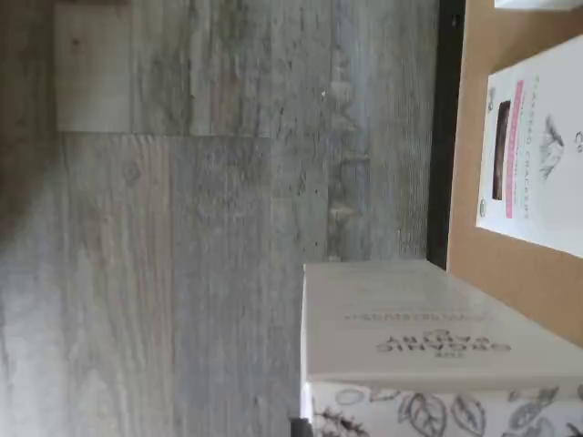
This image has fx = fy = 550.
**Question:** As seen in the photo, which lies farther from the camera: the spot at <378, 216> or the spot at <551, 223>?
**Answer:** the spot at <378, 216>

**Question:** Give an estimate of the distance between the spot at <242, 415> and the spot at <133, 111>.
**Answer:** 29.8 cm

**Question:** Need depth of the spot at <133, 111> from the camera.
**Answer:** 48.3 cm

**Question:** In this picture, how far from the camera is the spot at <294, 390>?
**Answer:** 52.7 cm

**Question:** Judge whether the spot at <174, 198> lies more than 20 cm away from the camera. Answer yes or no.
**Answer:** yes

